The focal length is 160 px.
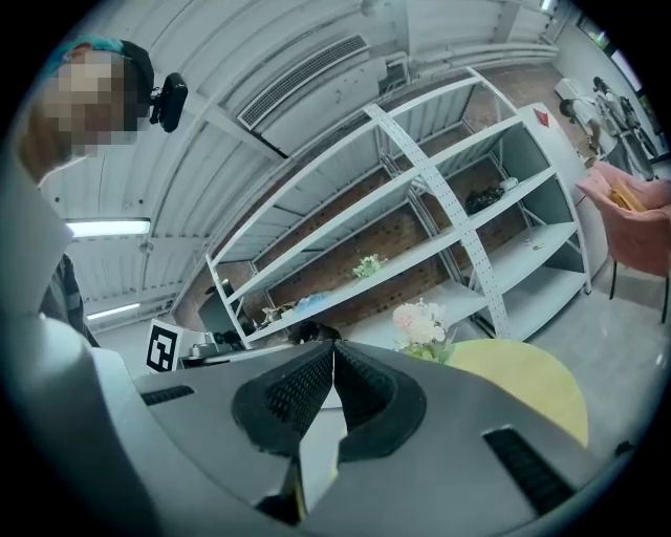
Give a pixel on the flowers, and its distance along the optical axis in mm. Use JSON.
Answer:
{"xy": [419, 324], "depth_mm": 253}

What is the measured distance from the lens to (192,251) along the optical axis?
2.37 meters

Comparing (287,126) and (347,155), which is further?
(287,126)

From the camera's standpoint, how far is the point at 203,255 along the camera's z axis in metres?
2.25

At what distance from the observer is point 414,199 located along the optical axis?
129.0 cm

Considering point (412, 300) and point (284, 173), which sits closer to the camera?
point (412, 300)

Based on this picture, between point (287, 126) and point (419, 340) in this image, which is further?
point (287, 126)

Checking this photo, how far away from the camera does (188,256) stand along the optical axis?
7.920 feet

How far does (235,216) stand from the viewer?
76.70 inches

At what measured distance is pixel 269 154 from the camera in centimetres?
153.0

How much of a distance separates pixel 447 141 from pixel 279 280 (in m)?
2.41

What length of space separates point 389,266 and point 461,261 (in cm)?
92.4

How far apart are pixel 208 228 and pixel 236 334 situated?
6.018 ft

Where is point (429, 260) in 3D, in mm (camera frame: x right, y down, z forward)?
(876, -39, 1365)

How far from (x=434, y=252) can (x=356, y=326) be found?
106.6 centimetres

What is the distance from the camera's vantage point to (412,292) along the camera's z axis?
1436mm

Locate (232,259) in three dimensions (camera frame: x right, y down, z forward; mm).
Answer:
(-1133, -57, 1555)

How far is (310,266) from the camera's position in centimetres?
175.8
